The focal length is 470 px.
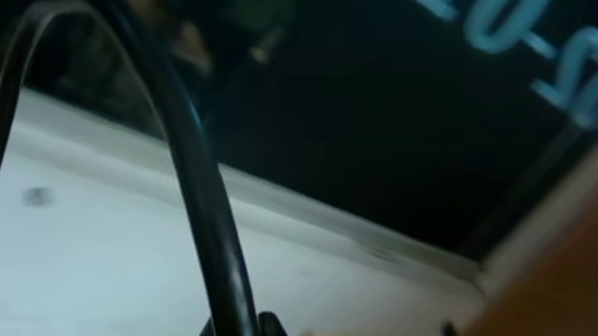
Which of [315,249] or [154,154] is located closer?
[154,154]

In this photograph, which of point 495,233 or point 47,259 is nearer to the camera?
point 47,259

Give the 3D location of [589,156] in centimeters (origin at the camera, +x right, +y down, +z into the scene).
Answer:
(34.6, -1.4, 60.1)

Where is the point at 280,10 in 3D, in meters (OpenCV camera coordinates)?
(-0.018, -0.139, 0.417)

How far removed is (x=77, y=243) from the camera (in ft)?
1.320

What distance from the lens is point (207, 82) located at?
1.415ft

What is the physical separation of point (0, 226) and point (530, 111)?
55.0 centimetres

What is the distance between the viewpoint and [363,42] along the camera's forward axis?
0.455 metres

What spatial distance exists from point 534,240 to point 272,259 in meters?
0.348

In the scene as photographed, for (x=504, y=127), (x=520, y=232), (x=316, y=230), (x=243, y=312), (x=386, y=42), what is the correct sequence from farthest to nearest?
1. (x=520, y=232)
2. (x=504, y=127)
3. (x=316, y=230)
4. (x=386, y=42)
5. (x=243, y=312)

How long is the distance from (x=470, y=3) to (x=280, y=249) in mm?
302

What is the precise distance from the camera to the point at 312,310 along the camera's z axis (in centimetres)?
55.4

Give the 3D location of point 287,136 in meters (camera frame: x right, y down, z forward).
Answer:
(-0.013, -0.033, 0.485)

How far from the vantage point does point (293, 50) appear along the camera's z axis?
1.443 feet

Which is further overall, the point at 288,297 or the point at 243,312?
the point at 288,297

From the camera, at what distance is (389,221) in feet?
1.934

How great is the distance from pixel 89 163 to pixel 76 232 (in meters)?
0.067

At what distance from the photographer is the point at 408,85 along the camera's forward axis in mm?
495

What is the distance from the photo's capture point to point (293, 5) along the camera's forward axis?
0.418m

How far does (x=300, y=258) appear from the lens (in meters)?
0.507

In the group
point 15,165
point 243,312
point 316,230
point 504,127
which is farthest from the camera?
point 504,127

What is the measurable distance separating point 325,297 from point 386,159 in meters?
0.172

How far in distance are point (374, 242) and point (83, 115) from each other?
34.8cm
